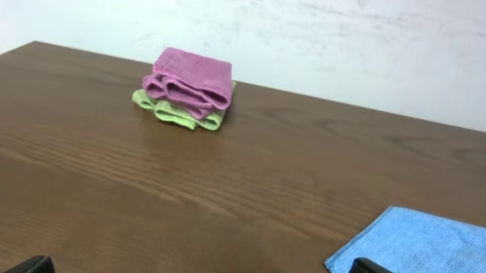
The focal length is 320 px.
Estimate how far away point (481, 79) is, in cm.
52.6
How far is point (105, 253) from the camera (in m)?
0.28
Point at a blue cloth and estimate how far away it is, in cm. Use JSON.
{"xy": [446, 253], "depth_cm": 31.2}
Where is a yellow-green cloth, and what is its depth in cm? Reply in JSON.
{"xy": [169, 112], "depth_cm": 44.2}
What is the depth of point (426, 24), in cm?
51.0
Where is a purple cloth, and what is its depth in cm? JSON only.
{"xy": [188, 80], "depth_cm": 42.2}
